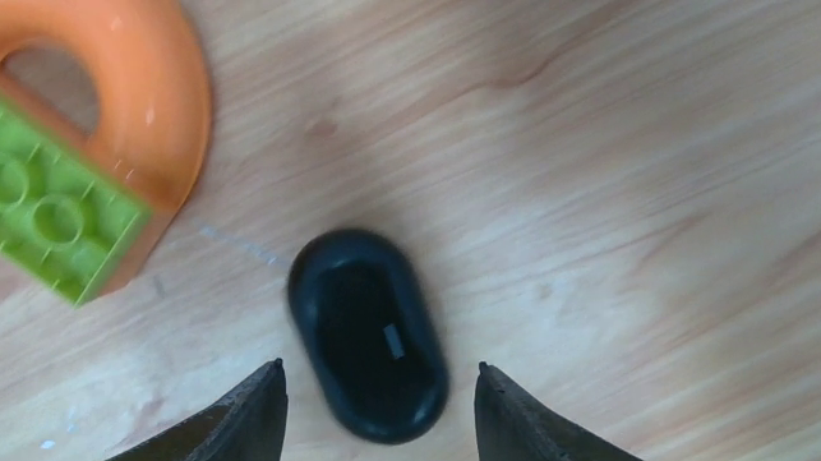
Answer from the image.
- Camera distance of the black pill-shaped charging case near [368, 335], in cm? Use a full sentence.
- Along the camera's viewing axis, the black pill-shaped charging case near [368, 335] is 15.7 cm out.
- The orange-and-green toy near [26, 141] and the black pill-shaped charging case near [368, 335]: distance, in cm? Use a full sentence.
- Between the orange-and-green toy near [26, 141] and the black pill-shaped charging case near [368, 335], the distance is 10.2 cm.
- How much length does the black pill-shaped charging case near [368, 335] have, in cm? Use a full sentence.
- The overall length of the black pill-shaped charging case near [368, 335] works out to 6.6 cm.
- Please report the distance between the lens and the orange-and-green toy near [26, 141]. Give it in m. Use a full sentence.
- Relative to the camera, the orange-and-green toy near [26, 141] sits at a depth of 0.139 m.
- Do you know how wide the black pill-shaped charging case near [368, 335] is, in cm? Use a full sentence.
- The physical width of the black pill-shaped charging case near [368, 335] comes out to 3.7 cm.
